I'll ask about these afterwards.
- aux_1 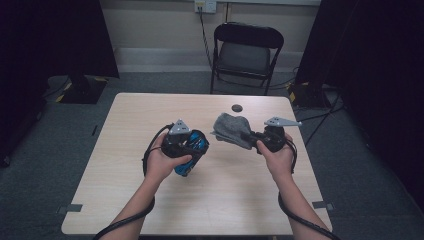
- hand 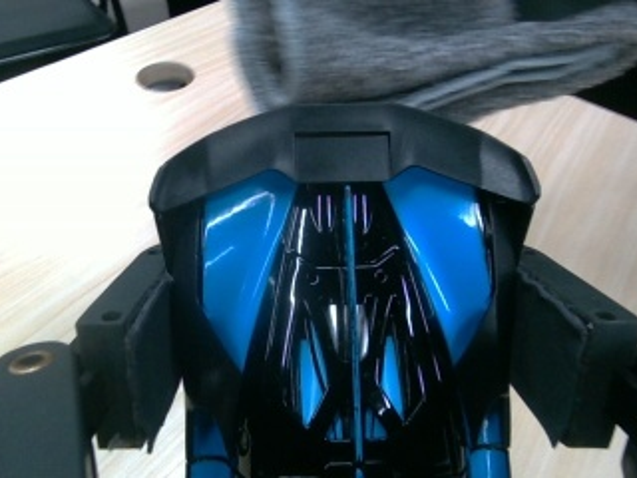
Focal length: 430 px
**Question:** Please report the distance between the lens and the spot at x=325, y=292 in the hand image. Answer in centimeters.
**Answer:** 7.4 centimetres

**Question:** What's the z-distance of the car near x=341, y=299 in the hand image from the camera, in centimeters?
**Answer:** 7.4 centimetres

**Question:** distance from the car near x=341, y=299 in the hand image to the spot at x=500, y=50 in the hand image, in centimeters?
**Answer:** 12.5 centimetres

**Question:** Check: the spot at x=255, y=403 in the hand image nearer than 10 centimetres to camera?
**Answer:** Yes

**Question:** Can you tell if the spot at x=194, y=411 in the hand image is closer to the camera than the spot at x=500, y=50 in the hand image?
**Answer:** Yes

